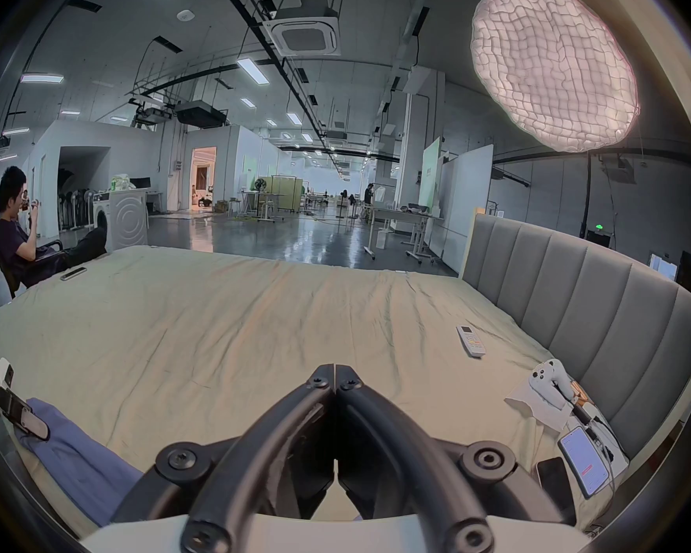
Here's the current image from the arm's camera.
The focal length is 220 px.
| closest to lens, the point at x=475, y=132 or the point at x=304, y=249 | The point at x=304, y=249. |
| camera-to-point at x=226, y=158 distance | 18.6 feet. |
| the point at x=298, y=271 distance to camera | 3.0 feet. |
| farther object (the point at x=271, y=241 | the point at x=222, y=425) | The point at x=271, y=241. |
